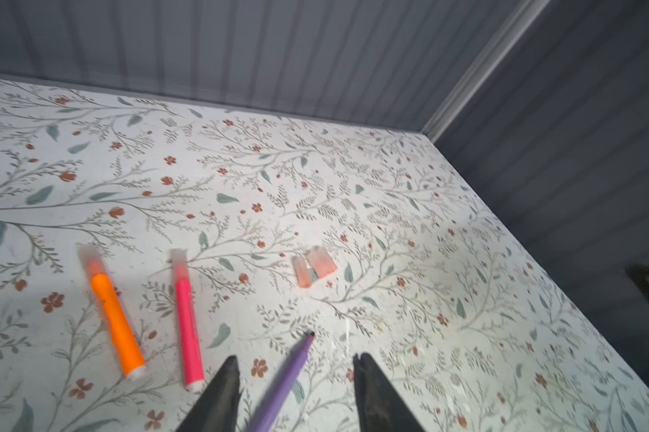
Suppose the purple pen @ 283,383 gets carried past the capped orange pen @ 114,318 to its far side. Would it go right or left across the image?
left
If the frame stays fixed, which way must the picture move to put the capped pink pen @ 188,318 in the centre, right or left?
right
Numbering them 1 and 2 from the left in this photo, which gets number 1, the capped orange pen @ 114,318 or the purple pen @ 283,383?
the capped orange pen
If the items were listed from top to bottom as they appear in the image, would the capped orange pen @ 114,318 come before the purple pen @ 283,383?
yes
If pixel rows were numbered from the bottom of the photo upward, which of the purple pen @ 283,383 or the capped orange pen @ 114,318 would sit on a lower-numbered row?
the purple pen
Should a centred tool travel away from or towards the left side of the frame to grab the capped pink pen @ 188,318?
towards
